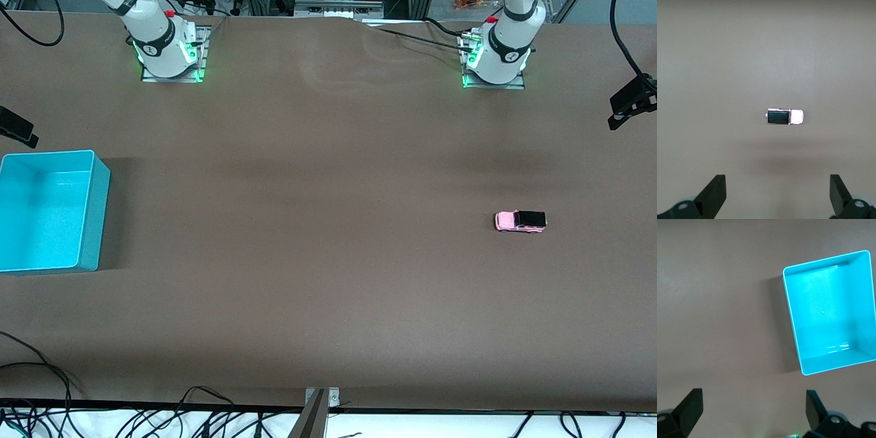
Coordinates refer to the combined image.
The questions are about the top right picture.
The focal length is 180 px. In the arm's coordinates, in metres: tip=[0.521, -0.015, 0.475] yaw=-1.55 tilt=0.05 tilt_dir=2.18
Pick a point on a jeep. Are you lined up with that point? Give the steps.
Jeep: at (785, 117)
Spot straight below the gripper: (792, 114)
Gap right in the picture ≈ -0.024 m
Gap up in the picture ≈ -0.006 m
Picture right, in the arm's axes = (cos(yaw), sin(yaw)) = (cos(-1.55), sin(-1.55)) = (0.021, -1.000)
Picture up, in the arm's axes = (-sin(yaw), cos(yaw)) = (1.000, 0.021)
Move = gap right · picture right + gap up · picture up = -0.024 · (0.021, -1.000) + (-0.006) · (1.000, 0.021) = (-0.007, 0.024) m
Goal = tip + move = (0.521, -0.015) + (-0.007, 0.024) = (0.514, 0.009) m
Length of the move = √((-0.007)² + 0.024²) = 0.025 m
Lined up (within 0.02 m)? 0.025 ≥ 0.02, so no
